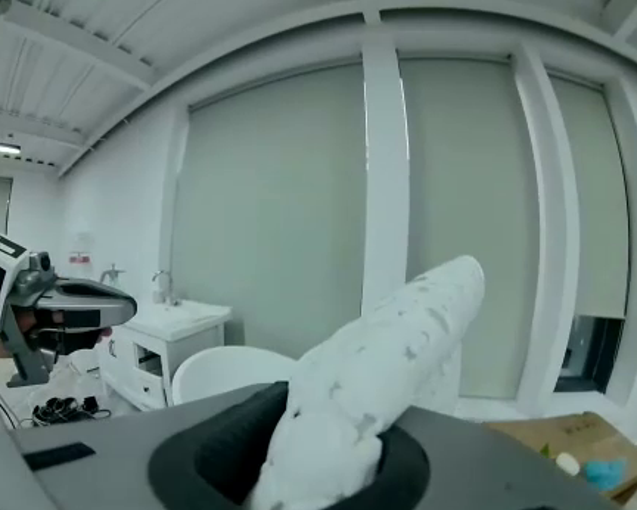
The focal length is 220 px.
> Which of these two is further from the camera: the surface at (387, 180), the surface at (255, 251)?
The surface at (255, 251).
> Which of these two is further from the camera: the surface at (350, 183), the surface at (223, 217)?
The surface at (223, 217).
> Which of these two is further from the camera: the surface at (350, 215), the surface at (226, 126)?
The surface at (226, 126).
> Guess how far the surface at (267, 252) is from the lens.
About 1.38 m.
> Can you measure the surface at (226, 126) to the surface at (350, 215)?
About 1.20 m.
